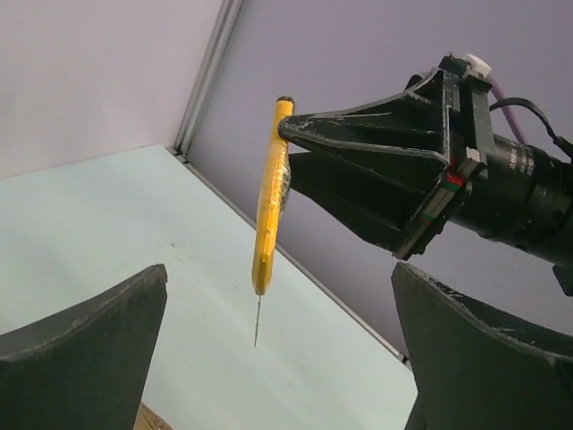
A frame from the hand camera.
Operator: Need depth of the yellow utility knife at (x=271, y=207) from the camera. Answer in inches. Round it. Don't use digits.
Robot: six inches
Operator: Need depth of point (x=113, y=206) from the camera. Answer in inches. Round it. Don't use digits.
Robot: twenty-six inches
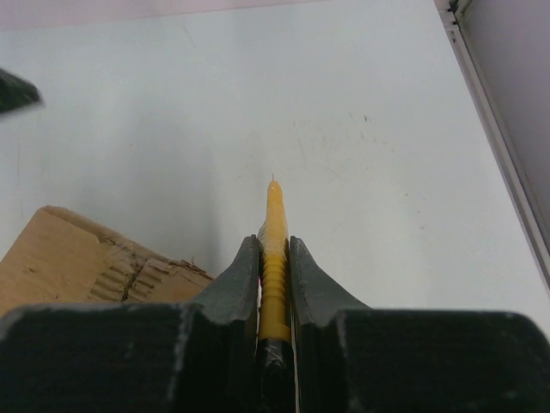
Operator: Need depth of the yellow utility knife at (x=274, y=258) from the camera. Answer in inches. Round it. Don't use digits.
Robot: five inches
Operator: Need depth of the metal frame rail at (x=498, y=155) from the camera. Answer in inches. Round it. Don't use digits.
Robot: twenty inches
